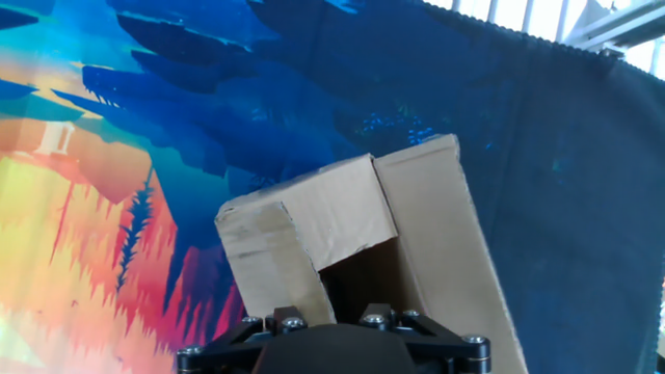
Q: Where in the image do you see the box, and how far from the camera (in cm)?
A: <343, 212>, 29.4 centimeters
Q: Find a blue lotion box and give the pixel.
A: I don't see any blue lotion box in this image.
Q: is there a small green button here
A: no
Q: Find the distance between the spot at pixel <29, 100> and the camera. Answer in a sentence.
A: The depth is 39.3 centimeters.
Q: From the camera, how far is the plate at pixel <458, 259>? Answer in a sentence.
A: I don't see a plate.
